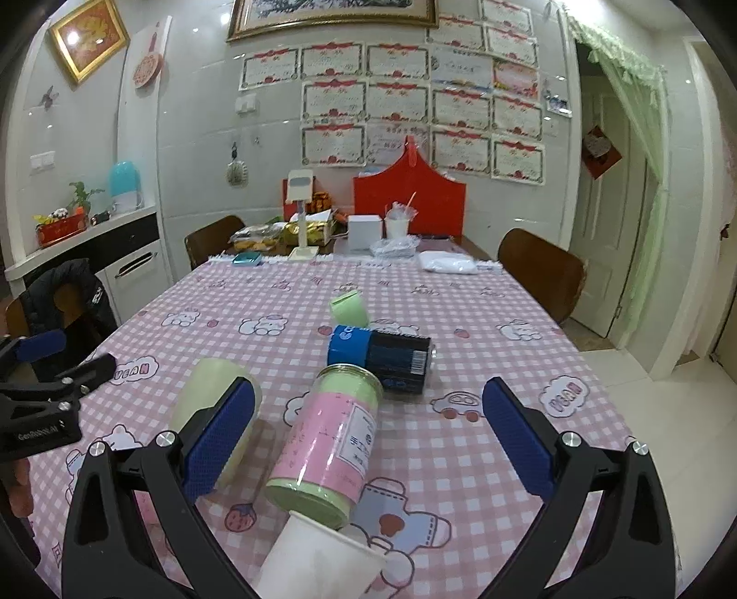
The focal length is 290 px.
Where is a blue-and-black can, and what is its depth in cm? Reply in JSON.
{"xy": [400, 361], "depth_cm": 28.5}
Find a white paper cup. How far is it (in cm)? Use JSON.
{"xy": [397, 227], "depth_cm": 81.8}
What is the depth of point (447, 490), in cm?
20.0
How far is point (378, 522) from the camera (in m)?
0.17
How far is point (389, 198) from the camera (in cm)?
96.9
